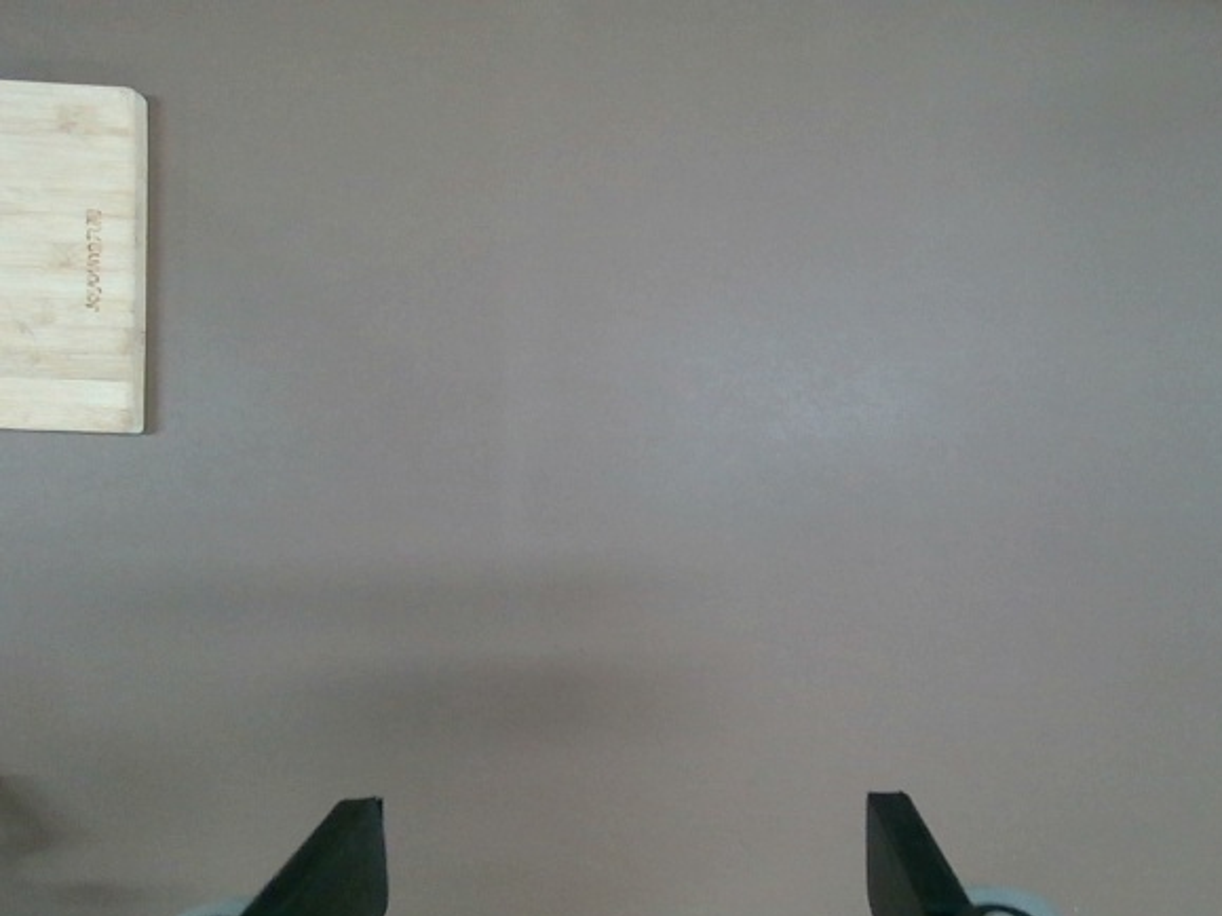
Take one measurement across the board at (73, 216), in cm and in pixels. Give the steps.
Real size ≈ 23.7 cm
Edges: (73, 85), (73, 429)
Apparent size = 429 − 85 = 344 px
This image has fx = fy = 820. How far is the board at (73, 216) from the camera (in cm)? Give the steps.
Distance = focal length × real size ÷ apparent size = 820 × 23.7 ÷ 344 = 56.5 cm
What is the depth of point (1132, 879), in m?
0.613
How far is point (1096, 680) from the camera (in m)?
0.606
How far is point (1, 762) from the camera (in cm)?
59.6
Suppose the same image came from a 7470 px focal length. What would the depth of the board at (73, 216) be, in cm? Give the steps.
Distance = focal length × real size ÷ apparent size = 7470 × 23.7 ÷ 344 = 514.6 cm
